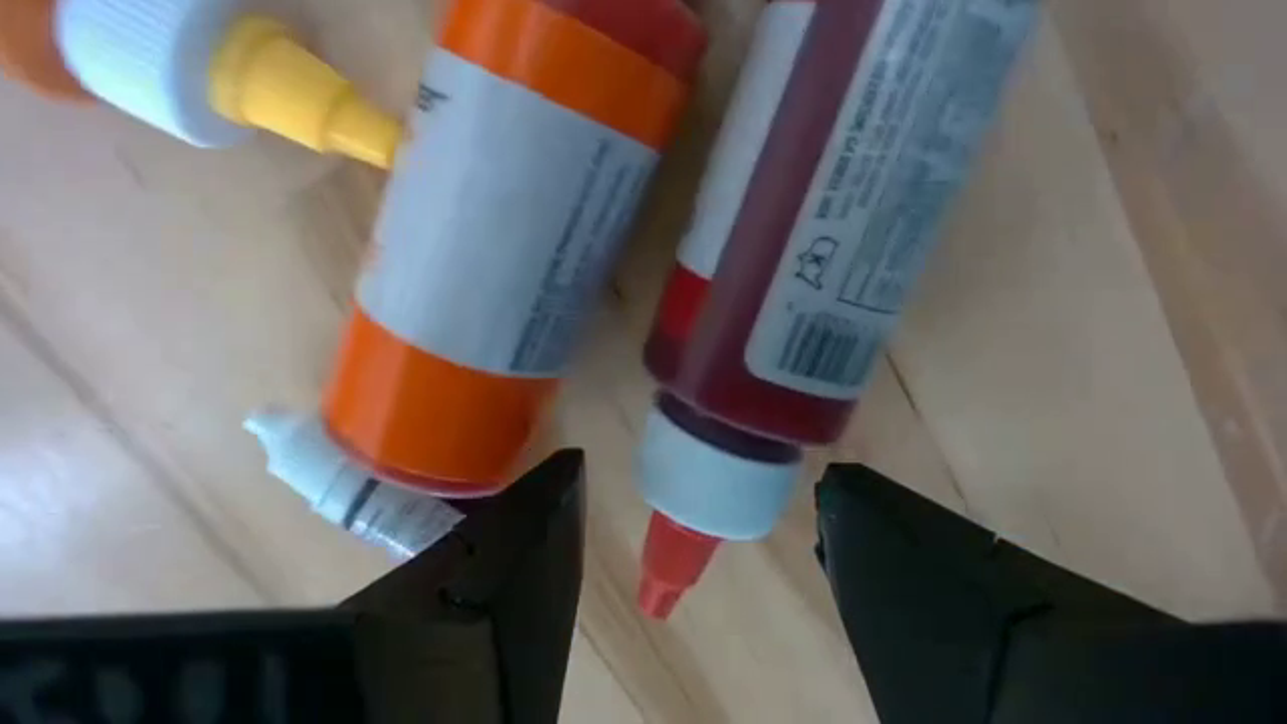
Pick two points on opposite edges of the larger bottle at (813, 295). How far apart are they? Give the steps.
Physical span: about 3.3 cm
Edge pixels: (684, 241), (892, 328)
Span in the image = sqrt((892 - 684)^2 + (328 - 241)^2) = 225 px
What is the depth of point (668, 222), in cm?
11.5
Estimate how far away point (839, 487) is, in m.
0.095
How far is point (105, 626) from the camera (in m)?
0.035
